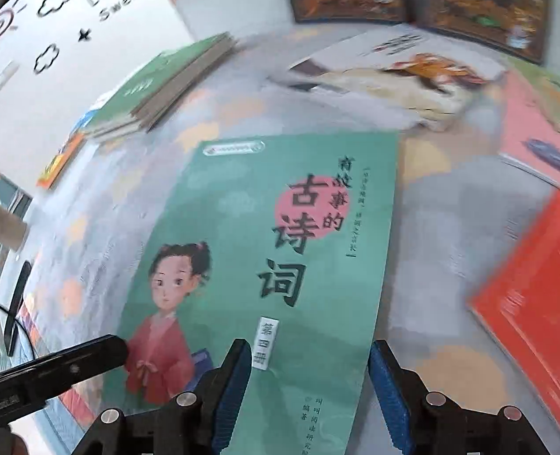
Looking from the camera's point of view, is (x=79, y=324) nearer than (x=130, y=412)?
No

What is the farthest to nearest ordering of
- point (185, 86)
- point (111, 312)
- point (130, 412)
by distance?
point (185, 86), point (111, 312), point (130, 412)

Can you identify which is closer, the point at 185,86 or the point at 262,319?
the point at 262,319

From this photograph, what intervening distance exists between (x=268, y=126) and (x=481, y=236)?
167 millimetres

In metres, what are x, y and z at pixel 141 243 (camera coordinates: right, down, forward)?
(-0.104, 0.008, 0.186)

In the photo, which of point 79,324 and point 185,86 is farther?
point 185,86

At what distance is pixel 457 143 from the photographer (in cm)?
14.8

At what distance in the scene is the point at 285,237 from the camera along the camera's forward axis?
0.147 m

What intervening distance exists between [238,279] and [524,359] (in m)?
0.152

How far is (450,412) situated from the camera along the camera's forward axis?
5.2 cm

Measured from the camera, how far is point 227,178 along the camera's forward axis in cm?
18.8

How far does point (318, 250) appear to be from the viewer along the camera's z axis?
0.450 feet

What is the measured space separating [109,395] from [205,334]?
9.4 cm

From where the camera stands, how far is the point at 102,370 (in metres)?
0.122

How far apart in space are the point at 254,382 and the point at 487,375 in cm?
11.0

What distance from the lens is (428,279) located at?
113 mm

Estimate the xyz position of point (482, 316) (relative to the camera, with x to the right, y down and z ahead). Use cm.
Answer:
(9.1, 3.6, 9.3)

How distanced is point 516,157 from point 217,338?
0.221 meters

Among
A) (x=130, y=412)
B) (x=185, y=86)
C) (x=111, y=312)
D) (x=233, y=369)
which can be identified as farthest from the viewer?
(x=185, y=86)

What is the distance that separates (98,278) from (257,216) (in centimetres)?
14.7

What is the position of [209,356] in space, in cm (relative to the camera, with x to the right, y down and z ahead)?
(-3.8, 6.5, 12.6)

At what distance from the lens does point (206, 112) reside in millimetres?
252

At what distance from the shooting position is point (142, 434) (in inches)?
2.18
